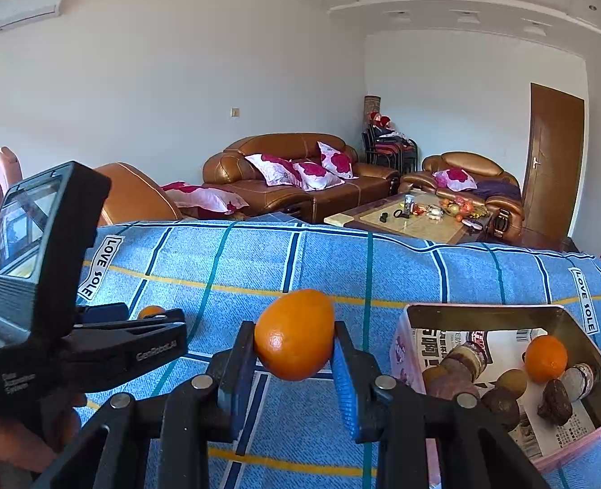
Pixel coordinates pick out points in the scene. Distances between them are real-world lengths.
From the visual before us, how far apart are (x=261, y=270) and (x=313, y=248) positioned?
58mm

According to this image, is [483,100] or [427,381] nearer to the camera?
[427,381]

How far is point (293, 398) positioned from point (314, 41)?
3.806 meters

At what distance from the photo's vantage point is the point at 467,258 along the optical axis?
266mm

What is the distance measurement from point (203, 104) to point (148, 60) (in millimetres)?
675

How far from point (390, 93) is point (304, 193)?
115.09 inches

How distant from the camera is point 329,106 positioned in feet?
11.042

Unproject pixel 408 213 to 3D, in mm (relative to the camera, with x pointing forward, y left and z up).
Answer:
(1594, -658, 193)

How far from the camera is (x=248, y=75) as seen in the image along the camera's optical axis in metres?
2.381

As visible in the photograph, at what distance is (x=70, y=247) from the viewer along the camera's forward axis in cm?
8.4

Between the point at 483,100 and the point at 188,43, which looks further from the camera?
the point at 483,100

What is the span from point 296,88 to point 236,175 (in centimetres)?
151.1

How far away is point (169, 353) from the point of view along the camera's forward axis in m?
0.128

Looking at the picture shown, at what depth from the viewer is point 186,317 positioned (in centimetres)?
24.4

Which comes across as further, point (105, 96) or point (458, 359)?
point (105, 96)

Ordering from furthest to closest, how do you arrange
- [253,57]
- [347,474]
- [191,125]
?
[253,57] → [191,125] → [347,474]

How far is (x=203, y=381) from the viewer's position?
0.242 ft

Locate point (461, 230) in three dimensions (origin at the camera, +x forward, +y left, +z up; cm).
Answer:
(141.5, -93.6, 8.7)

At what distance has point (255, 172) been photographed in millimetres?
2240

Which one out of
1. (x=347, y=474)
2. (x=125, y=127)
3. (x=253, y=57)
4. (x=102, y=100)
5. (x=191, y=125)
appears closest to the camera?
(x=347, y=474)

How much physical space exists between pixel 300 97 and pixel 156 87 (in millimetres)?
1725

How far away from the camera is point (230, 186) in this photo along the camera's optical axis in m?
2.093

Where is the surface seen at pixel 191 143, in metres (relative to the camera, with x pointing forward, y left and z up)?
(2.190, 0.947, 0.897)
